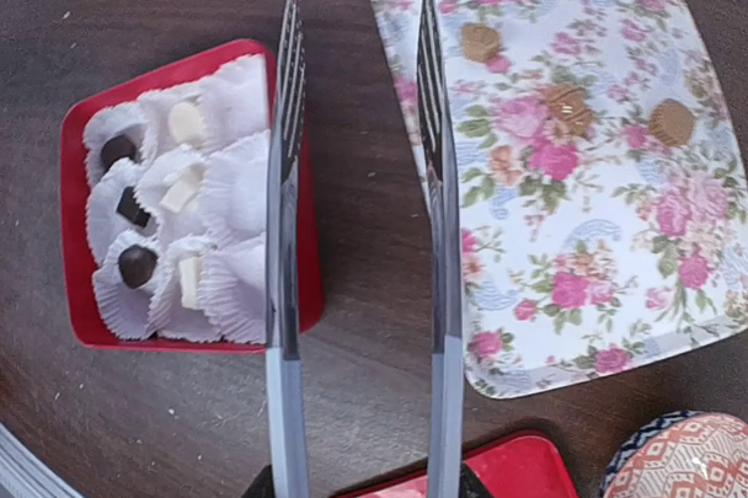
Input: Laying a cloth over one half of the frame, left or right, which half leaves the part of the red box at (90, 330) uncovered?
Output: right
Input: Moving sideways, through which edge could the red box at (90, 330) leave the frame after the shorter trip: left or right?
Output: left
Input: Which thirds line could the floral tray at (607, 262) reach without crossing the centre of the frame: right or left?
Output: right
